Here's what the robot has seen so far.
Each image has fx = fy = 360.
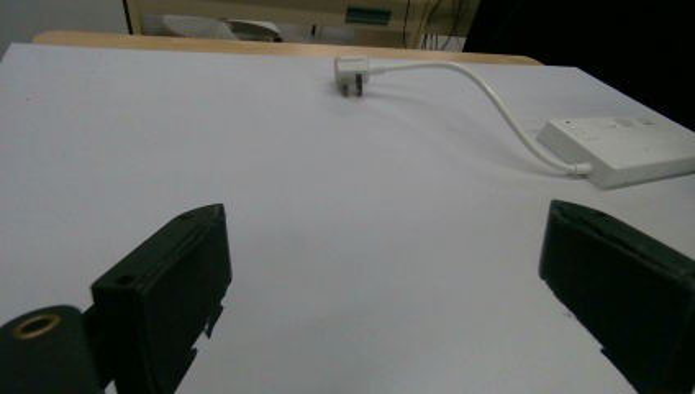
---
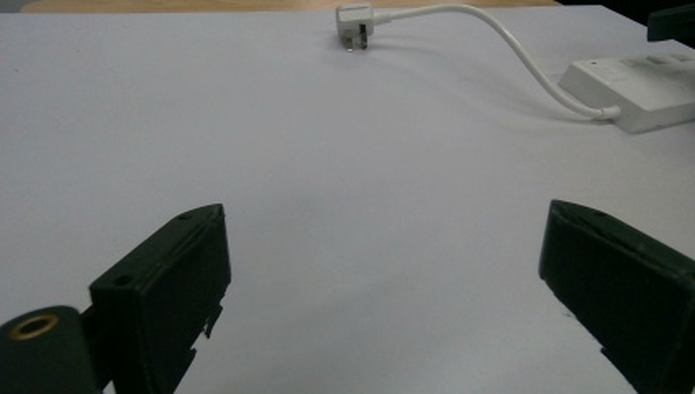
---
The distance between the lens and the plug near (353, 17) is 33.1 cm.
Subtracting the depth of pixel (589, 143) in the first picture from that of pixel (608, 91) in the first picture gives 24.4 cm.
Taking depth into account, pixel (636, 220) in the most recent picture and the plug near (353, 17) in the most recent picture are 27.8 cm apart.
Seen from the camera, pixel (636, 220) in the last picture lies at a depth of 22.9 cm.
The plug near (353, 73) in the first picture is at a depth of 36.1 cm.
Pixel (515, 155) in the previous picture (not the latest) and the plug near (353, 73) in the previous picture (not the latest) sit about 18.1 cm from each other.
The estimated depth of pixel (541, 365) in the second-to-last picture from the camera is 18.1 cm.
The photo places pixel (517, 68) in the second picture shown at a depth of 37.0 cm.
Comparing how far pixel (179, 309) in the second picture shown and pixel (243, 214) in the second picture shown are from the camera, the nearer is pixel (179, 309) in the second picture shown.
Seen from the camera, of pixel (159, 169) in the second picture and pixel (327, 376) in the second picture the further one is pixel (159, 169) in the second picture.
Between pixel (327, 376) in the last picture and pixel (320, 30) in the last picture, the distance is 33.3 cm.
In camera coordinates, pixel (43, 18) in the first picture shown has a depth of 108.1 cm.
